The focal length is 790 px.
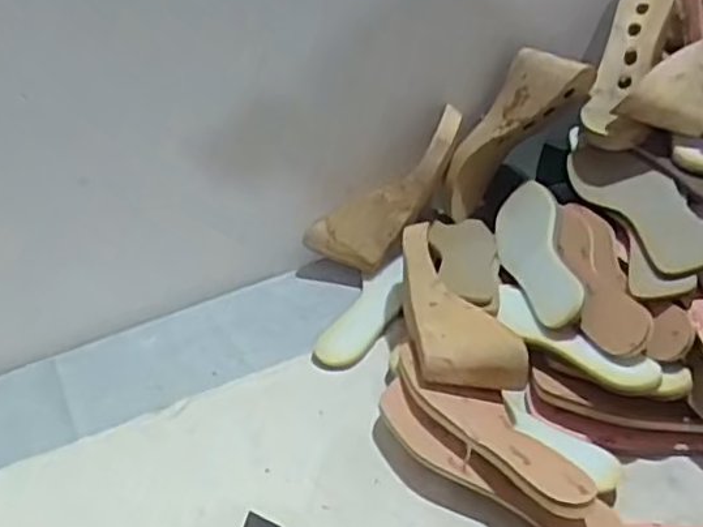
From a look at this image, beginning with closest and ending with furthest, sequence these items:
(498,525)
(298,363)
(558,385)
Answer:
(498,525) < (558,385) < (298,363)

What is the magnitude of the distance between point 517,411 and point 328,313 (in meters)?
0.25

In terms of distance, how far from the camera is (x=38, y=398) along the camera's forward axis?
0.78 metres

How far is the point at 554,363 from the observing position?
0.73 meters

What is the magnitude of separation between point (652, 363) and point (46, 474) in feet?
1.75

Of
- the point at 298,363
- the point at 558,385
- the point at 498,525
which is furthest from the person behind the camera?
the point at 298,363

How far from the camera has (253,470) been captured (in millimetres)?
698

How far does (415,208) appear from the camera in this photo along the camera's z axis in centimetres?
87.4

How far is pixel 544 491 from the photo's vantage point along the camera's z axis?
0.60m

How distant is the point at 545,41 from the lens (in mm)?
1195

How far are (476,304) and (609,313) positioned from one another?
123 mm

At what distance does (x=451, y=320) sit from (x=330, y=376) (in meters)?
0.14

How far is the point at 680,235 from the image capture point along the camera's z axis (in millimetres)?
752

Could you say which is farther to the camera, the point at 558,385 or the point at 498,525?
the point at 558,385

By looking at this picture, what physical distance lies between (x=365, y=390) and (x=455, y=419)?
5.12 inches

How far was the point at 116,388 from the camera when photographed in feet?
2.58

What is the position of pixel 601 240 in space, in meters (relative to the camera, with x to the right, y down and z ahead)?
(0.247, -0.022, 0.774)

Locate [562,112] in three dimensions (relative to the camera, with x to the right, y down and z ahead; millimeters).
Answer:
(230, -164, 863)

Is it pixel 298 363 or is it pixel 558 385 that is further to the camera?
pixel 298 363

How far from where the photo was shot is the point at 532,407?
2.341 ft

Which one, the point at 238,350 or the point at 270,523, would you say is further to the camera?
the point at 238,350

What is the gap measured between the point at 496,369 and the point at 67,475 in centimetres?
38.5

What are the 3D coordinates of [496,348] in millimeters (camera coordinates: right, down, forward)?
(127, 75, 686)
